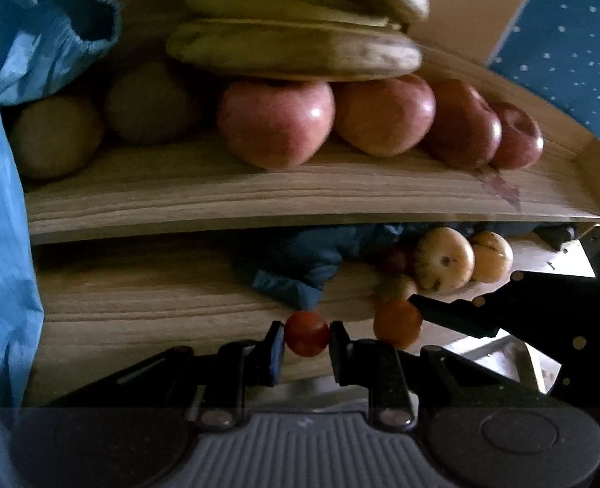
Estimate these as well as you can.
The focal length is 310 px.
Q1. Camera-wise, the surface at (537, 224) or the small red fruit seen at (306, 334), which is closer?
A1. The small red fruit seen at (306, 334) is closer to the camera.

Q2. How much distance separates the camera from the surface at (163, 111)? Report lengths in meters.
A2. Roughly 0.141 m from the viewpoint.

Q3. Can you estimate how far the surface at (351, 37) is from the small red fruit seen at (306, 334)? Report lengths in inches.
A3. Close to 5.4 in.

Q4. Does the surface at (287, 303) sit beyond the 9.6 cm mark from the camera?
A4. yes

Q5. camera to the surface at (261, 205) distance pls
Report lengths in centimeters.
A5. I'd say 15.8 cm.

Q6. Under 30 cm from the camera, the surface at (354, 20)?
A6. yes

